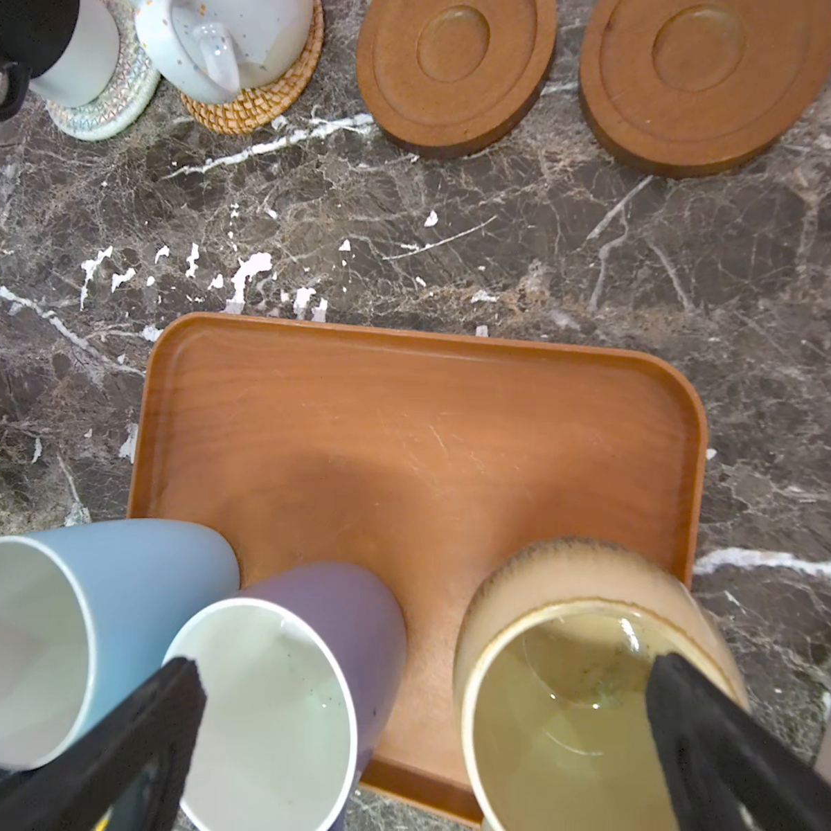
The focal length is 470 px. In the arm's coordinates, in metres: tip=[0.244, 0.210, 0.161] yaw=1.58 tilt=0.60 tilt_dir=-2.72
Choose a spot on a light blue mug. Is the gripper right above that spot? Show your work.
Light blue mug: at (67, 627)
Spot straight below the gripper: (493, 544)
Error right in the picture ≈ -0.197 m
Error up in the picture ≈ -0.034 m
Picture right, in the arm's axes = (cos(yaw), sin(yaw)) = (cos(1.58), sin(1.58)) = (-0.009, 1.000)
Picture up, in the arm's axes = (-sin(yaw), cos(yaw)) = (-1.000, -0.009)
Move = error right × picture right + error up × picture up = -0.197 × (-0.009, 1.000) + (-0.034) × (-1.000, -0.009) = (0.036, -0.197) m
Target = tip + move = (0.244, 0.210) + (0.036, -0.197) = (0.280, 0.013) m
Distance to move = √(0.036² + (-0.197)²) = 0.200 m
Lined up (within 0.02 m)? 0.200 ≥ 0.02, so no
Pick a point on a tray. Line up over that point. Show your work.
Tray: at (404, 454)
Spot straight below the gripper: (493, 544)
Error right in the picture ≈ -0.047 m
Error up in the picture ≈ 0.042 m
Picture right, in the arm's axes = (cos(yaw), sin(yaw)) = (cos(1.58), sin(1.58)) = (-0.009, 1.000)
Picture up, in the arm's axes = (-sin(yaw), cos(yaw)) = (-1.000, -0.009)
Move = error right × picture right + error up × picture up = -0.047 × (-0.009, 1.000) + 0.042 × (-1.000, -0.009) = (-0.042, -0.047) m
Target = tip + move = (0.244, 0.210) + (-0.042, -0.047) = (0.202, 0.163) m
Distance to move = √((-0.042)² + (-0.047)²) = 0.063 m
Lined up before moving (within 0.02 m)? 0.063 ≥ 0.02, so no
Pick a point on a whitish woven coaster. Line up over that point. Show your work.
Whitish woven coaster: at (238, 116)
Spot straight below the gripper: (493, 544)
Error right in the picture ≈ -0.152 m
Error up in the picture ≈ 0.238 m
Picture right, in the arm's axes = (cos(yaw), sin(yaw)) = (cos(1.58), sin(1.58)) = (-0.009, 1.000)
Picture up, in the arm's axes = (-sin(yaw), cos(yaw)) = (-1.000, -0.009)
Move = error right × picture right + error up × picture up = -0.152 × (-0.009, 1.000) + 0.238 × (-1.000, -0.009) = (-0.237, -0.154) m
Target = tip + move = (0.244, 0.210) + (-0.237, -0.154) = (0.007, 0.056) m
Distance to move = √((-0.237)² + (-0.154)²) = 0.283 m
Lined up before moving (within 0.02 m)? 0.283 ≥ 0.02, so no
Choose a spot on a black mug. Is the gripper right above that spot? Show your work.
Black mug: at (48, 41)
Spot straight below the gripper: (493, 544)
Error right in the picture ≈ -0.252 m
Error up in the picture ≈ 0.272 m
Picture right, in the arm's axes = (cos(yaw), sin(yaw)) = (cos(1.58), sin(1.58)) = (-0.009, 1.000)
Picture up, in the arm's axes = (-sin(yaw), cos(yaw)) = (-1.000, -0.009)
Move = error right × picture right + error up × picture up = -0.252 × (-0.009, 1.000) + 0.272 × (-1.000, -0.009) = (-0.270, -0.254) m
Target = tip + move = (0.244, 0.210) + (-0.270, -0.254) = (-0.026, -0.044) m
Distance to move = √((-0.270)² + (-0.254)²) = 0.371 m
Lined up (within 0.02 m)? 0.371 ≥ 0.02, so no
